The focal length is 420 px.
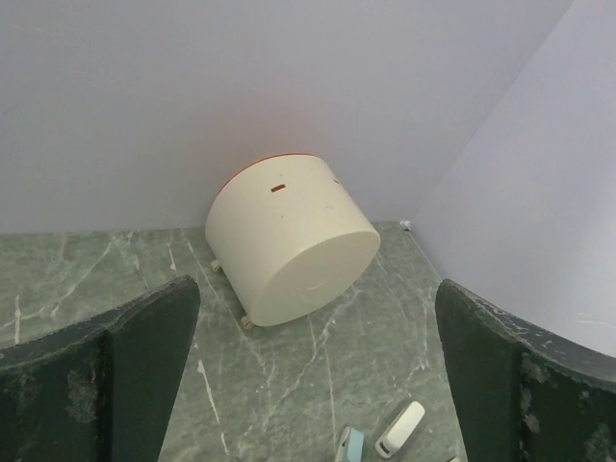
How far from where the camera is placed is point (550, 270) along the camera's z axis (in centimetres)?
81.9

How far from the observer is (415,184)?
102.0cm

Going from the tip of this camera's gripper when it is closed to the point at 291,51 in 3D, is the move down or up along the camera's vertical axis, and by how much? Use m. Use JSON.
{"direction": "up", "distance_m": 0.287}

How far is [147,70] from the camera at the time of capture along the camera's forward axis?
0.568m

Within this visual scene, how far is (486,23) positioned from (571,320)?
0.588 metres

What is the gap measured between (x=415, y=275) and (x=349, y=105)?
0.443 m

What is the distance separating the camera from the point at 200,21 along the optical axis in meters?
0.546

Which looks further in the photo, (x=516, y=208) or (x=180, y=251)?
(x=516, y=208)

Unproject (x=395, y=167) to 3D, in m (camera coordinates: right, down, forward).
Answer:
(0.200, -0.143, 0.938)

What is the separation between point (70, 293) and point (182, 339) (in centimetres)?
59.9

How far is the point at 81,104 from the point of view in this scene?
569 mm

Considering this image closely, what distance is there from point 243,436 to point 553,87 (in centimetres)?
84.7

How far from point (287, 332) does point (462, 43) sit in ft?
1.990

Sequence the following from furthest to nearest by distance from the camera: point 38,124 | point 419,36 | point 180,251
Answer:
point 180,251 > point 419,36 > point 38,124

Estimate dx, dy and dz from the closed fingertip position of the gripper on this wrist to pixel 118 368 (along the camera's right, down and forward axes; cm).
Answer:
(-4.5, 1.2, -5.5)

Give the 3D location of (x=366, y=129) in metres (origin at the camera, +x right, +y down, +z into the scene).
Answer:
(0.116, -0.199, 0.811)

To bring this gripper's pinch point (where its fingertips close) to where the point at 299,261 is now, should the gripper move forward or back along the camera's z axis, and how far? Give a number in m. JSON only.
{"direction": "forward", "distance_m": 0.419}

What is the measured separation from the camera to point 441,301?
0.135 m

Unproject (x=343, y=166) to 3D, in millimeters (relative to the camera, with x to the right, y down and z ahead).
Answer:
(75, -135, 865)

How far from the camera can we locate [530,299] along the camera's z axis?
856 mm

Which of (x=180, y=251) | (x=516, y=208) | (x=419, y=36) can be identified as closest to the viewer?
(x=419, y=36)

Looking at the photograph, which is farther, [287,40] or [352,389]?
[352,389]

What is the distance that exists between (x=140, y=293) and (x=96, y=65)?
1.117ft

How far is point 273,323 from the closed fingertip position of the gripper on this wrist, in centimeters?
57.5

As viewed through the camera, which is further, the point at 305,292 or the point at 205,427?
the point at 305,292

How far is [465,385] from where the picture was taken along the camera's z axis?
0.368ft

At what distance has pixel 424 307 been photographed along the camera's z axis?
909 mm
